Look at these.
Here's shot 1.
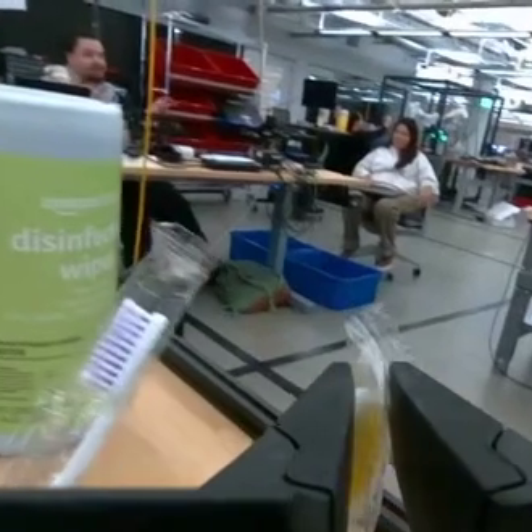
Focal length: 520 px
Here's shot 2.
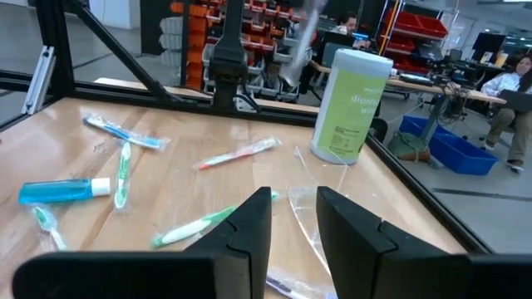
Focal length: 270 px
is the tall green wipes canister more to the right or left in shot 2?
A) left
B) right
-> B) right
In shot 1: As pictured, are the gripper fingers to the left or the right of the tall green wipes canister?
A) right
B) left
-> A) right
